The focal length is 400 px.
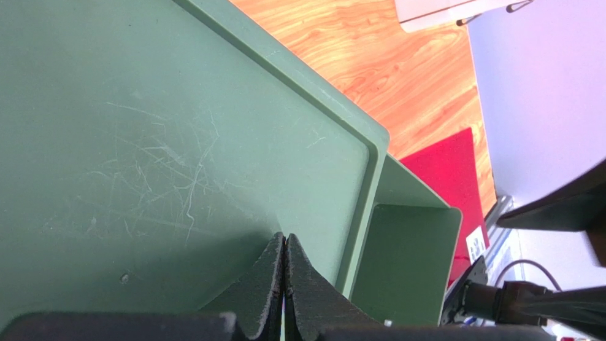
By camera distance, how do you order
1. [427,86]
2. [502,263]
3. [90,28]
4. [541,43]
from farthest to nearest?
[502,263] > [541,43] > [427,86] > [90,28]

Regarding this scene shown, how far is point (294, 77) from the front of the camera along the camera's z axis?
15.9 centimetres

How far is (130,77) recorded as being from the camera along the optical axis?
0.393 ft

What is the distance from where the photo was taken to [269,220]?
0.524 feet

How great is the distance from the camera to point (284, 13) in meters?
0.44

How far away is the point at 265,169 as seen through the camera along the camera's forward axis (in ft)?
0.52

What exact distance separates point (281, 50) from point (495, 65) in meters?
0.73

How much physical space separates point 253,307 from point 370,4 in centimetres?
54.3

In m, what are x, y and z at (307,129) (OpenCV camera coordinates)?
(0.002, -0.017, 0.171)

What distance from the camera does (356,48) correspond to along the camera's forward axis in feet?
1.74

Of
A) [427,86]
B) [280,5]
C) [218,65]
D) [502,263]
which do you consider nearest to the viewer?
[218,65]

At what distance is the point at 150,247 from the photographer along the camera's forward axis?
0.12 meters

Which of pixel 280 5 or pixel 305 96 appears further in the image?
pixel 280 5

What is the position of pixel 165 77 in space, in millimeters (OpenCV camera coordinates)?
(-44, -30, 128)

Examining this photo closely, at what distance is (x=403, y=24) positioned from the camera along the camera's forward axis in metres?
0.60

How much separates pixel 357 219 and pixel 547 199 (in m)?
0.24

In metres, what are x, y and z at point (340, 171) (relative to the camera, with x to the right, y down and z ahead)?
(0.017, 0.001, 0.186)

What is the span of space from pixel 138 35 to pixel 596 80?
2.605ft

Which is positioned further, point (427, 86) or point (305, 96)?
point (427, 86)

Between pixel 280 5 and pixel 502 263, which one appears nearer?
pixel 280 5

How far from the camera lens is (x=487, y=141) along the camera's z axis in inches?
33.59

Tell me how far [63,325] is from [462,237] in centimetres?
77.8

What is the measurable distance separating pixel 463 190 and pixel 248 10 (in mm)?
529
